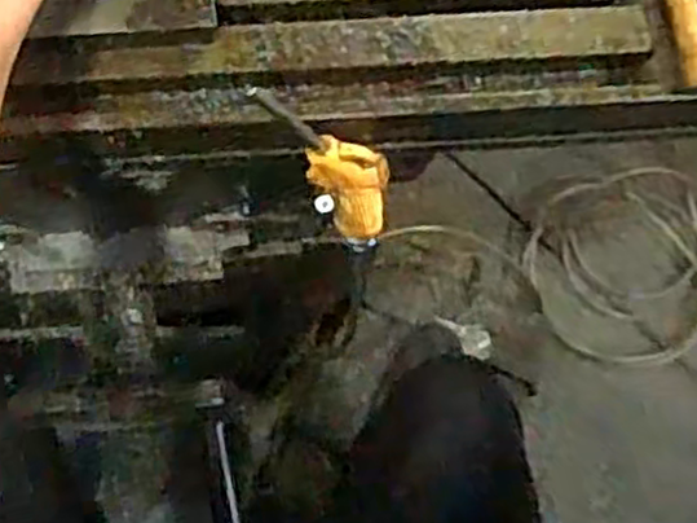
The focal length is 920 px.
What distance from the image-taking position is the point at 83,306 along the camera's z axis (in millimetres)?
634

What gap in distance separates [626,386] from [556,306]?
15.1 centimetres

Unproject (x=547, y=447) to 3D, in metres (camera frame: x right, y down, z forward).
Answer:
(0.263, 0.254, 1.437)

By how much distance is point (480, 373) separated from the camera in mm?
1188

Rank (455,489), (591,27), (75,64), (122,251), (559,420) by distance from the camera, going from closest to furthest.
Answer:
1. (75,64)
2. (591,27)
3. (122,251)
4. (455,489)
5. (559,420)

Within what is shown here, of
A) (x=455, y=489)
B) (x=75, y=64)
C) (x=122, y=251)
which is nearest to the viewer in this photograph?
(x=75, y=64)

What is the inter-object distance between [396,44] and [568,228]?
3.485ft

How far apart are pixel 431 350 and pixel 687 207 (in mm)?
603

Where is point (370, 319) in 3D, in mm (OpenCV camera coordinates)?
(19, 71, 1252)

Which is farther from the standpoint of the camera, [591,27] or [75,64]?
[591,27]

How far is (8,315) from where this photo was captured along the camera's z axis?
23.94 inches

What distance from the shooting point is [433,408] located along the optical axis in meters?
1.186

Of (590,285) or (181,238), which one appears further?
(590,285)

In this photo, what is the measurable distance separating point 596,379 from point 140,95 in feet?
3.584

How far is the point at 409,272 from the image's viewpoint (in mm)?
1301

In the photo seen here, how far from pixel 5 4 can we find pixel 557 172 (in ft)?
4.105

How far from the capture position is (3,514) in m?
0.592

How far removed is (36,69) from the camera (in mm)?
468

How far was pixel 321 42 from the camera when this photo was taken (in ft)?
1.723

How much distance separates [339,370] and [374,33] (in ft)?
2.388

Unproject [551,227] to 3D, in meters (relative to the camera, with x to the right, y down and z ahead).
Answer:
(0.300, -0.061, 1.543)

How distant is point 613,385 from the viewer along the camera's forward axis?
146.9 cm

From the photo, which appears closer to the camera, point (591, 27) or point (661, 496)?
point (591, 27)
